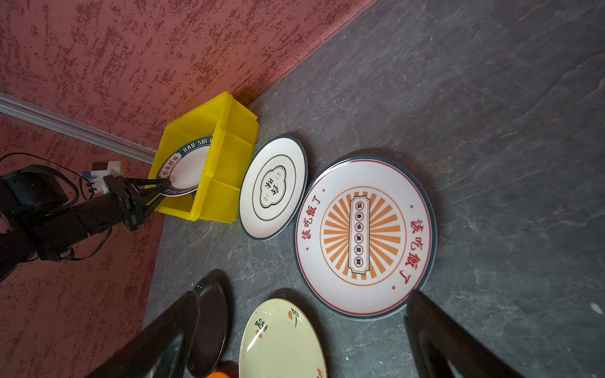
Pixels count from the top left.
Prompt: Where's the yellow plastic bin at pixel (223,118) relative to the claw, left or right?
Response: Left.

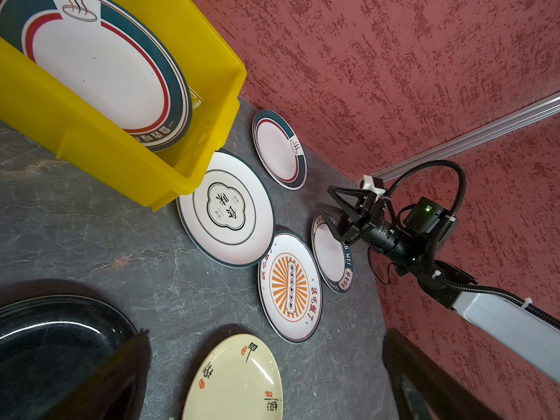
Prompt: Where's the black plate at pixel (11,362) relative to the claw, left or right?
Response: Left.

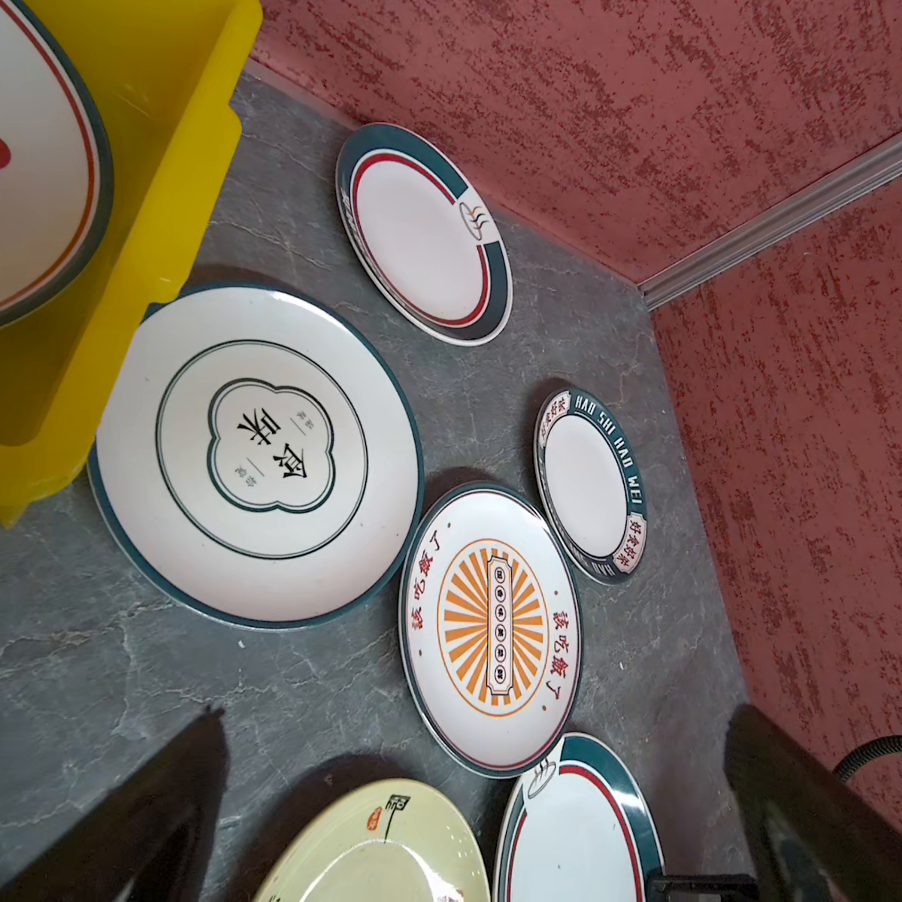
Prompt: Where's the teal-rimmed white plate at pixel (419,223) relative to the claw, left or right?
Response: Left.

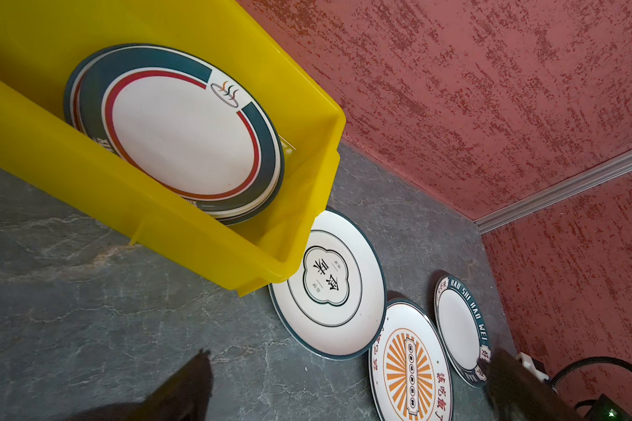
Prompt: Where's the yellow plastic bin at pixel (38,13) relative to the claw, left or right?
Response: Left.

